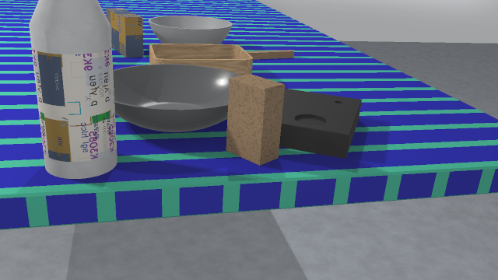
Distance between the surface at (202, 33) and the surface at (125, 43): 12.4cm
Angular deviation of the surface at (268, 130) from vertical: 0 degrees
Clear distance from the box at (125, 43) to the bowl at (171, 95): 20.5cm
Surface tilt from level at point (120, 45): 90 degrees
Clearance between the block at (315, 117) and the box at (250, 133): 1.1cm
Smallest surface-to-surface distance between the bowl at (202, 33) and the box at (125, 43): 2.7cm
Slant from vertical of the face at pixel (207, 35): 24 degrees
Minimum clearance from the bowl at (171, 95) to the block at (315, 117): 2.0cm
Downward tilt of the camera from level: 22 degrees
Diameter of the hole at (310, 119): 3.2cm
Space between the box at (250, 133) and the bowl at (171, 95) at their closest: 1.2cm
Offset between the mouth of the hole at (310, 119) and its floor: 0.4cm
